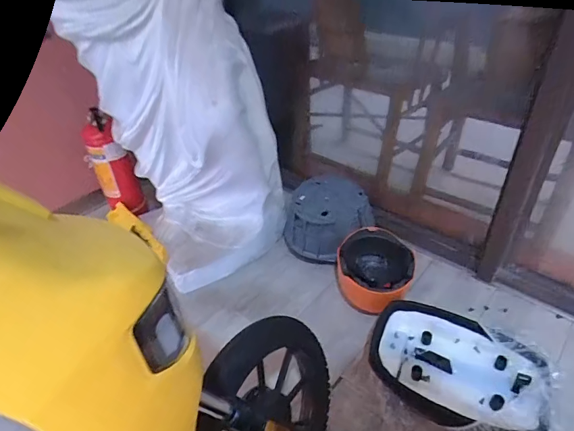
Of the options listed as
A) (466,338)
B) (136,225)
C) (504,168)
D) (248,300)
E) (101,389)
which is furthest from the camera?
(504,168)

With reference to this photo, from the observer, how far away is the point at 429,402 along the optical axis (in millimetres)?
859

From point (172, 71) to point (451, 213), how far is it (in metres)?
1.14

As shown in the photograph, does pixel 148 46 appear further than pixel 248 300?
No

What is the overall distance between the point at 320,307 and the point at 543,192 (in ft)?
2.90

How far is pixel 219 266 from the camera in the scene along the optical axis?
1.28 m

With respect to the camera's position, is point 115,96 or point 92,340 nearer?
point 92,340

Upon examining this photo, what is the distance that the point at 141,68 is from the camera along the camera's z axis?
935 mm

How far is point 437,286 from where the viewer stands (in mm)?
1245

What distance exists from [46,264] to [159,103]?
77.4 centimetres

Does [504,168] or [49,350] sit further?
[504,168]

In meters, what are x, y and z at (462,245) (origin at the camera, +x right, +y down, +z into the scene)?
(0.590, 0.101, 1.354)

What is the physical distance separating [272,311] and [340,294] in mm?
208

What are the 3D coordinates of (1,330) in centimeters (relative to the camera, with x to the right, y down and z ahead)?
(-19.4, 7.8, 27.4)

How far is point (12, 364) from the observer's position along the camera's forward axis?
277mm

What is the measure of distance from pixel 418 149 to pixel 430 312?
1.05m

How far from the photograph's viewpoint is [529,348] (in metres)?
0.94

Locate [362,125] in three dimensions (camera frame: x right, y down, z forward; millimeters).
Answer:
(326, -387, 1733)

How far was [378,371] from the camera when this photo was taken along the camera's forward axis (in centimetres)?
91.2

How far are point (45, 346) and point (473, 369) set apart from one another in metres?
0.92

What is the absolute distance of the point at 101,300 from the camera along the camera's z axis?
1.067 ft

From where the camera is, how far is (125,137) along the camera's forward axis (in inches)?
44.09

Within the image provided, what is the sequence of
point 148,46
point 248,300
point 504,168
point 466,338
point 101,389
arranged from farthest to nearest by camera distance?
point 504,168 → point 248,300 → point 466,338 → point 148,46 → point 101,389
